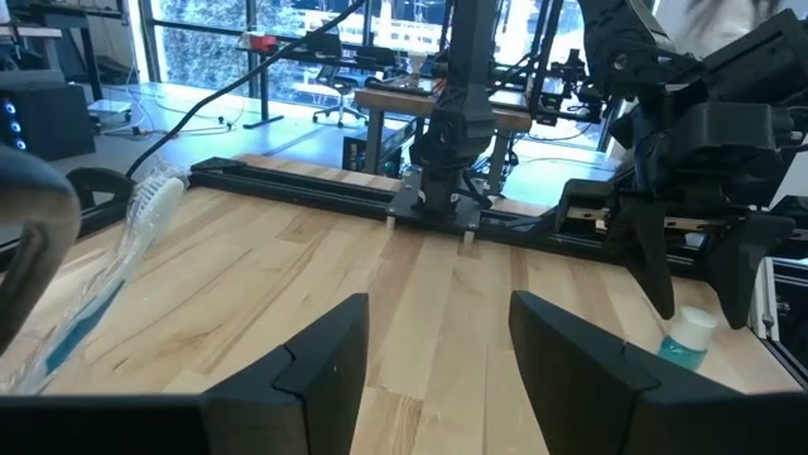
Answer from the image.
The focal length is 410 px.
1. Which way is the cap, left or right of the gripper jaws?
In the photo, the cap is found to the right of the gripper.
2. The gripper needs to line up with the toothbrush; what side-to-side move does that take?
The arm's lateral step to align the jaws with the toothbrush is 12.8 centimetres to the left.
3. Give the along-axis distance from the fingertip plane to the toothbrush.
The axial distance from the jaws to the toothbrush is 9.2 centimetres.
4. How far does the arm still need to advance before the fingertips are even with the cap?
Only counting the approach direction, the cap is forward of the fingertip plane by 13.6 centimetres.
